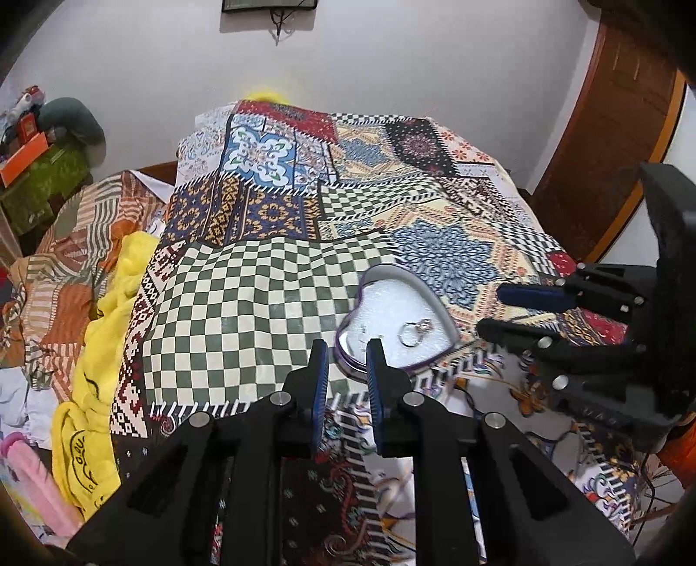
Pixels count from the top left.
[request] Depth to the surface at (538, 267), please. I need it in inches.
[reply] 10.9 inches.
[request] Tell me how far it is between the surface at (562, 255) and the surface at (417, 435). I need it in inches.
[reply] 17.4 inches.
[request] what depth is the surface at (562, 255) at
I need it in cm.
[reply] 33.8 centimetres.
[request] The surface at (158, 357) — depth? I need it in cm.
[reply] 17.8 centimetres.
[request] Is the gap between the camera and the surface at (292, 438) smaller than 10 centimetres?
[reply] Yes.
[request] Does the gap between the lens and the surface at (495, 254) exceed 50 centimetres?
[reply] No.
